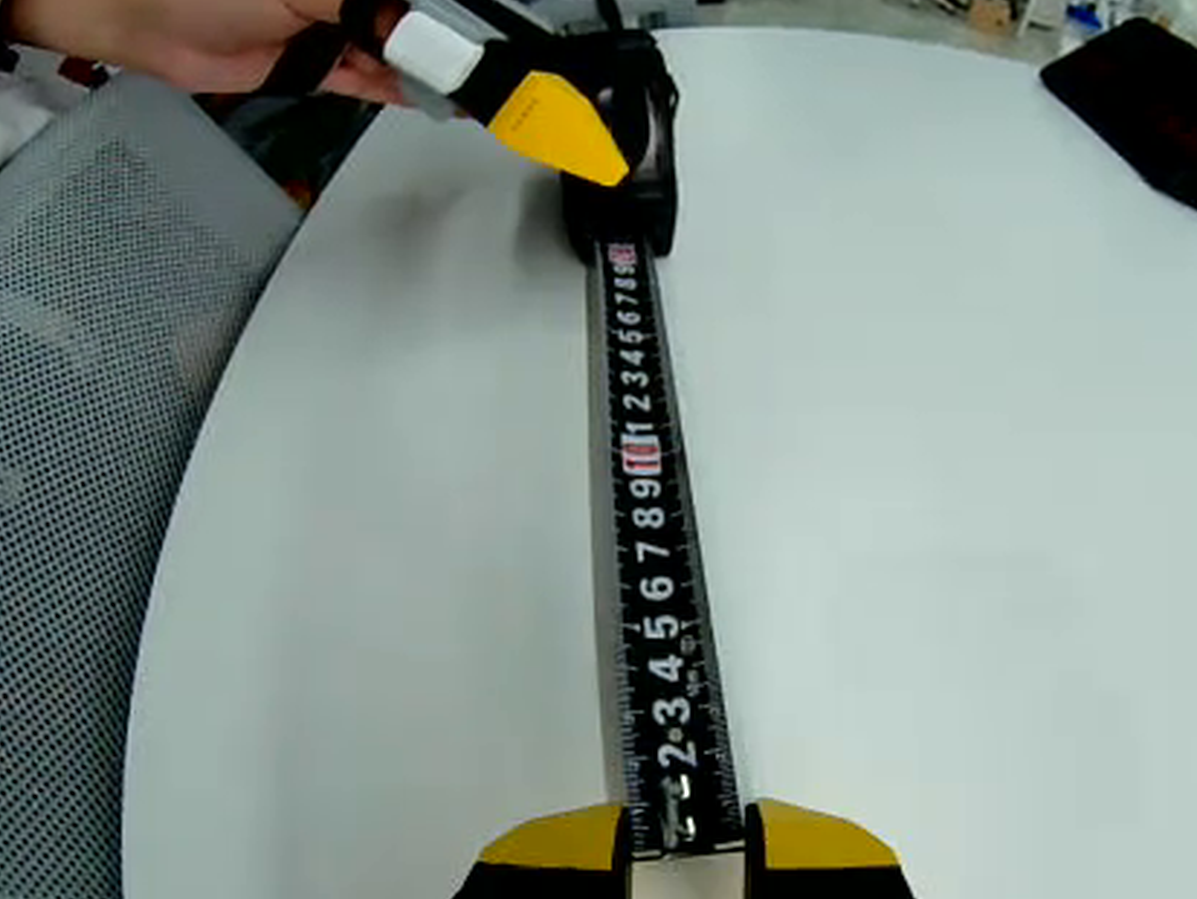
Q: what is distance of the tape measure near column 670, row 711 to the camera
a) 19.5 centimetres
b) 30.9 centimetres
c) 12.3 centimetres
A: c
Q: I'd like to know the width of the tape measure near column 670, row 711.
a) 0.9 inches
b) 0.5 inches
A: a
